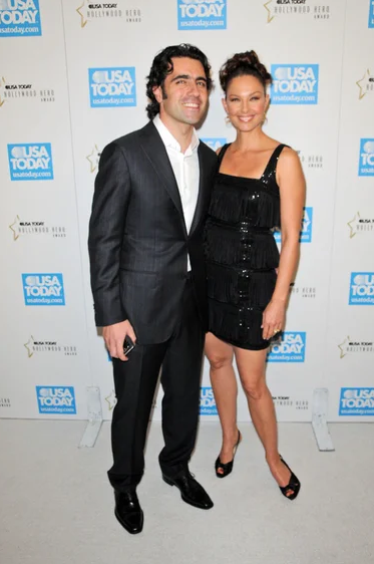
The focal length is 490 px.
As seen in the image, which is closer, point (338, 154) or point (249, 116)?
point (249, 116)

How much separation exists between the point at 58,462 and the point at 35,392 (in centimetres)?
56

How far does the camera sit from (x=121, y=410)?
2.21 metres

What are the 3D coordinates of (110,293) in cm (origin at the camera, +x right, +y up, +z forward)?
(-31, -5, 200)

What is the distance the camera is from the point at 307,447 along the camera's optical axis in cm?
285

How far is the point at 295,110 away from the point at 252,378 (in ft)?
4.64

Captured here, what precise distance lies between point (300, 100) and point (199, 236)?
3.30 feet

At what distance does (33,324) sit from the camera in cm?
302

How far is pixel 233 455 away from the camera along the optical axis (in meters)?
2.65

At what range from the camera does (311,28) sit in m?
2.47

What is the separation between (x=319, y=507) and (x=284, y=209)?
145 centimetres

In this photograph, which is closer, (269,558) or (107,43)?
(269,558)

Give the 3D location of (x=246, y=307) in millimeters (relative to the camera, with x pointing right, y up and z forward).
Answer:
(267, -115, 2207)

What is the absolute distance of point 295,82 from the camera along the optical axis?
254 centimetres

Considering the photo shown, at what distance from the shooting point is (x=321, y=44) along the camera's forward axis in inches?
97.9

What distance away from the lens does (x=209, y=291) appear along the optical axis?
2.29 m

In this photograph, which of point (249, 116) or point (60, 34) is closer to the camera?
point (249, 116)

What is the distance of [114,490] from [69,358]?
3.07ft

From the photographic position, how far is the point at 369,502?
2394 millimetres

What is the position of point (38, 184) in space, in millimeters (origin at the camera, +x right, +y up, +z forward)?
(-834, 549, 2755)

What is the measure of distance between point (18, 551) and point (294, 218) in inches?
74.2
